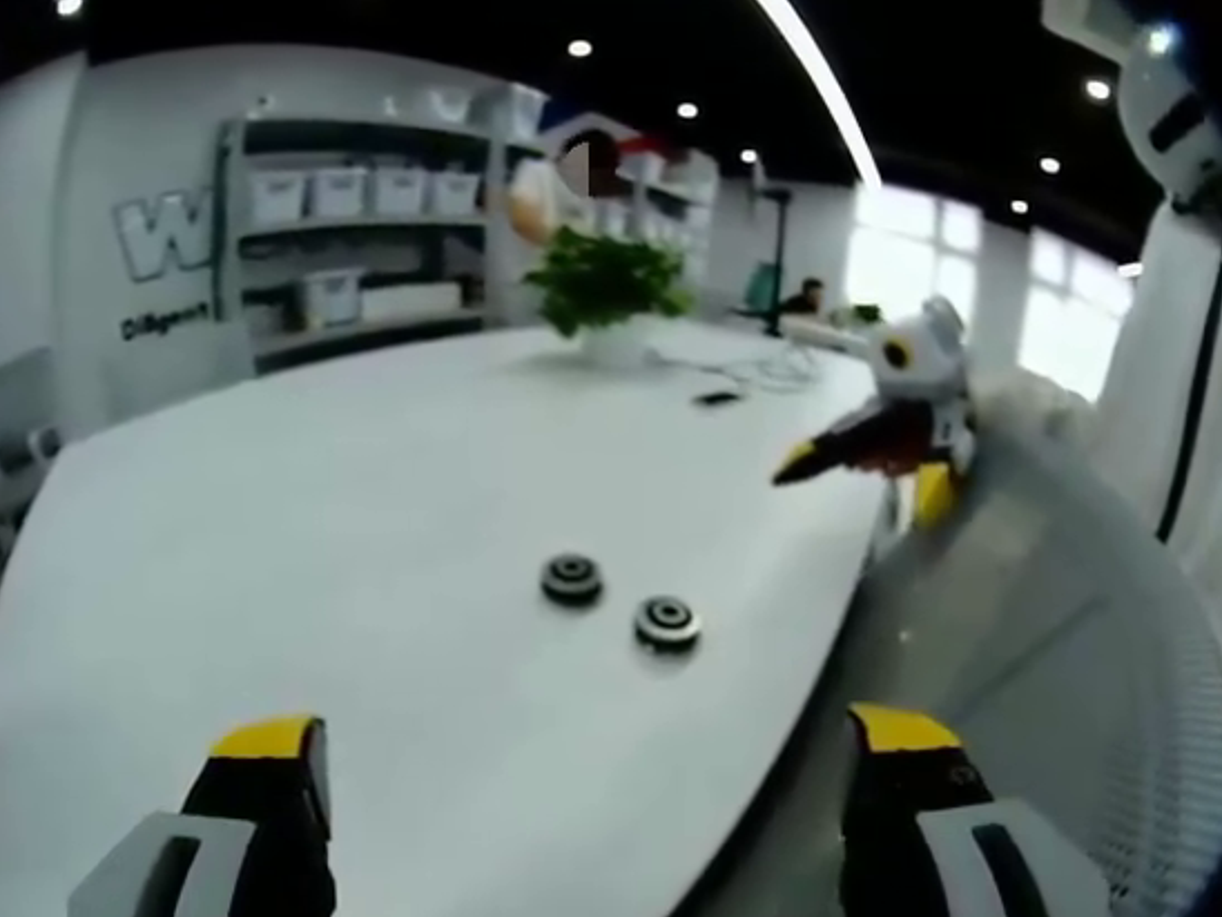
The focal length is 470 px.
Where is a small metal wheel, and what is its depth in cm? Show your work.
Pixel: (569, 576)
Edges: (542, 580), (600, 580)
Size in the image = 600 - 542 = 58 px
Actual size ≈ 3.9 cm
Distance = focal length · actual size / size in the image = 470 · 3.9 / 58 = 31.6 cm
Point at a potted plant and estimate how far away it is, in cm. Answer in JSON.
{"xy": [603, 284], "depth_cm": 86.5}
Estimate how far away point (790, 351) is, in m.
1.530
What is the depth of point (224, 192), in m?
1.461
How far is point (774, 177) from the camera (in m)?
4.153
